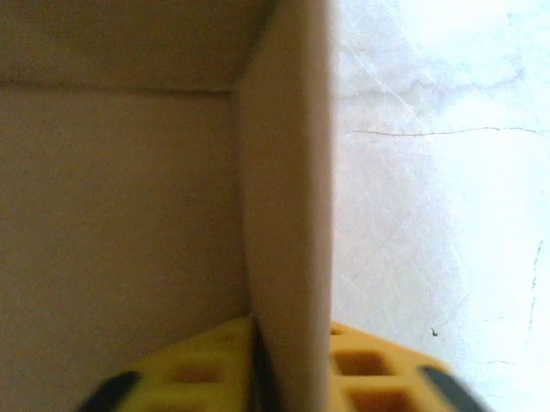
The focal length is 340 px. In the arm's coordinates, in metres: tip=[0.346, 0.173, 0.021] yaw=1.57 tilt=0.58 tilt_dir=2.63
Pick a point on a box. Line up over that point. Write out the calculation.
Box: pixel (165, 137)
Where the gripper would land: (276, 334)
Gap right in the picture ≈ -0.029 m
Gap up in the picture ≈ 0.054 m
Picture right, in the arm's axes = (cos(yaw), sin(yaw)) = (cos(1.57), sin(1.57)) = (0.001, 1.000)
Picture up, in the arm's axes = (-sin(yaw), cos(yaw)) = (-1.000, 0.001)
Move = gap right × picture right + gap up × picture up = -0.029 × (0.001, 1.000) + 0.054 × (-1.000, 0.001) = (-0.054, -0.029) m
Goal = tip + move = (0.346, 0.173) + (-0.054, -0.029) = (0.292, 0.144) m
Length of the move = √((-0.054)² + (-0.029)²) = 0.061 m
Lined up before the move (within 0.02 m)? 0.061 ≥ 0.02, so no
